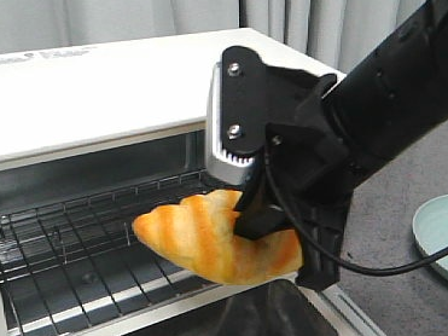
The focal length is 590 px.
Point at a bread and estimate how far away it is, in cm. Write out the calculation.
Pixel: (191, 232)
Edges: (200, 276), (233, 210)
Size in the image = sqrt((233 - 200)^2 + (276 - 210)^2) = 74 px
Actual size: about 5.5 cm
Distance = focal length * actual size / size in the image = 590 * 5.5 / 74 = 43.9 cm
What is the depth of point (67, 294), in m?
0.509
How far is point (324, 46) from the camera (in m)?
0.889
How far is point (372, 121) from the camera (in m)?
0.325
